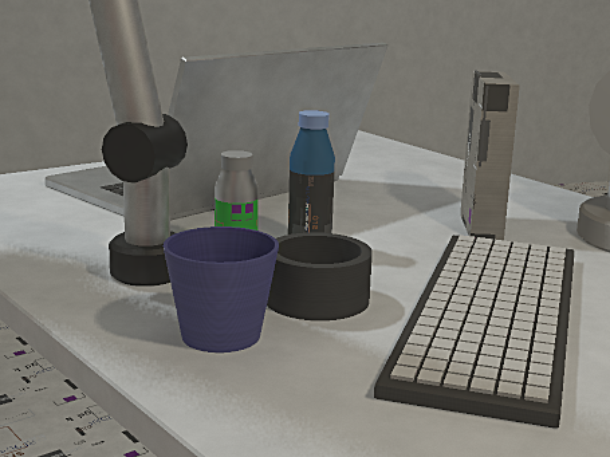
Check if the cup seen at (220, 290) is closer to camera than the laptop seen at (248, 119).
Yes
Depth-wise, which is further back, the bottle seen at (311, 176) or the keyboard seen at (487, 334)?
bottle
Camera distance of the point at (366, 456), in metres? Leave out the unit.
0.571
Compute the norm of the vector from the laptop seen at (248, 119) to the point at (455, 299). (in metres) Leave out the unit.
0.355
